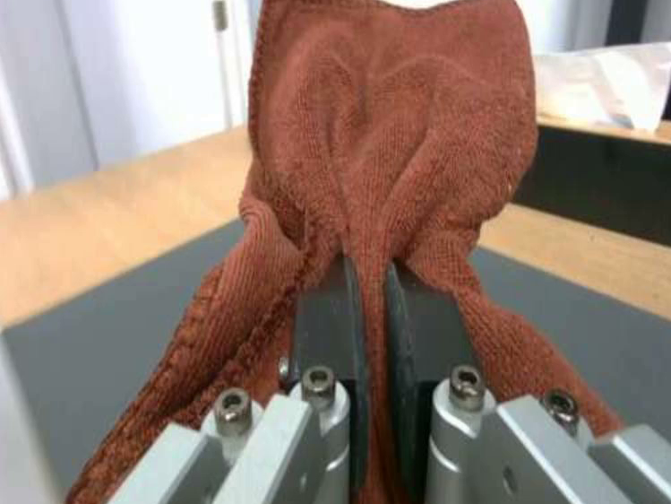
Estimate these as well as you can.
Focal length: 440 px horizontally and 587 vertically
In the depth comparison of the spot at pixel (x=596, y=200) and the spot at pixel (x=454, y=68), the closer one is the spot at pixel (x=454, y=68).
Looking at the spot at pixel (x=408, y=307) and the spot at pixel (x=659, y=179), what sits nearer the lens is the spot at pixel (x=408, y=307).
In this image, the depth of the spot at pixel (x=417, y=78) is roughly 16.0 centimeters.
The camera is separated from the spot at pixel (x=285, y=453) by 7.0 centimeters.
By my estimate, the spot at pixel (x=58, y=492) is 25.3 centimeters from the camera.
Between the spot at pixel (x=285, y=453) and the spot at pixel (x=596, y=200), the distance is 50.2 centimeters.
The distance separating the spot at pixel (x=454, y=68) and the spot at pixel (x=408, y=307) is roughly 8.2 centimeters.
